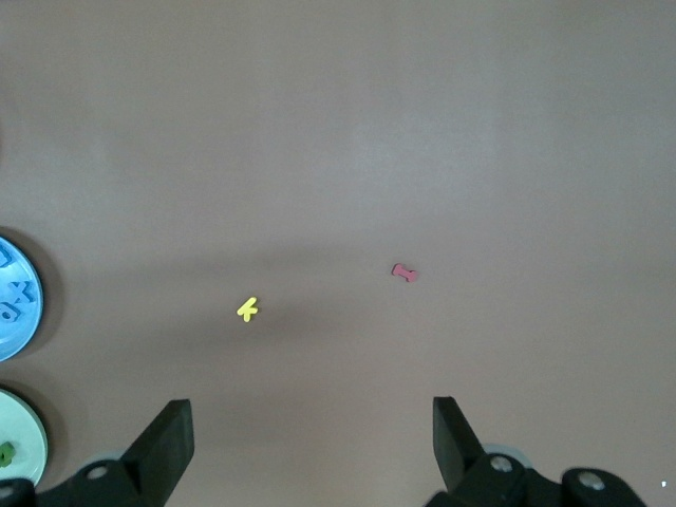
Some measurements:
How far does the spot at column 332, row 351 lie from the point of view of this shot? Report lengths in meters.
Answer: 0.597 metres.
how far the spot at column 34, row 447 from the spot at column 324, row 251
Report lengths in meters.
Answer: 0.519 metres.
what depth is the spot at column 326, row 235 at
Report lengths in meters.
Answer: 0.575 metres.
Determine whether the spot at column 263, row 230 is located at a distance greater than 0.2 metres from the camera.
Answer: Yep.
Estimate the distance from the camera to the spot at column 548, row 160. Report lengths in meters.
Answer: 0.560 metres.
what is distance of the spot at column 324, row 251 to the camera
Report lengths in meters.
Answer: 0.578 metres.
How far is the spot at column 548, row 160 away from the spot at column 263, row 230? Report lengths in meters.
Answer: 0.407 metres.
